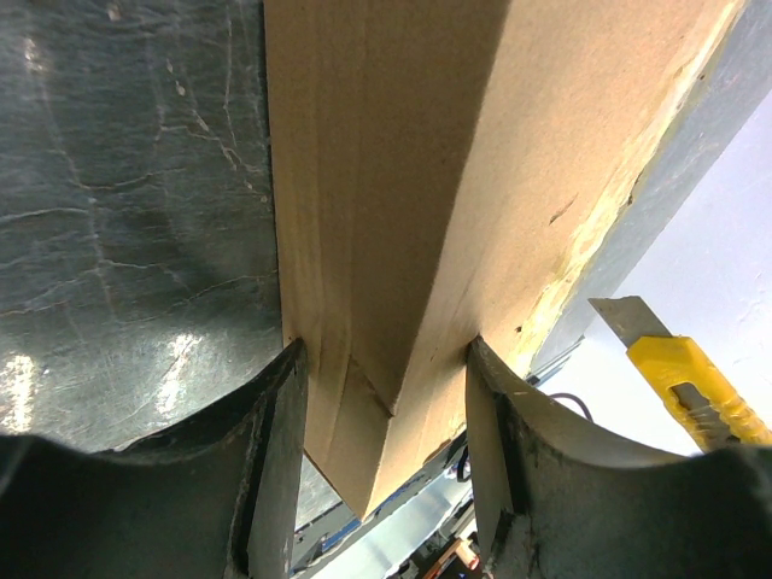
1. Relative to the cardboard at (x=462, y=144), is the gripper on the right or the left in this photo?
left
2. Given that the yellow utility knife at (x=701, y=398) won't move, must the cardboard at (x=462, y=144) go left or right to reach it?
right
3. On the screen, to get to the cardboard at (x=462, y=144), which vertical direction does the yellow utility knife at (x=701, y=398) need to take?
up
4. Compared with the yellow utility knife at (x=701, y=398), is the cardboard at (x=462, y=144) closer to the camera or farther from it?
closer
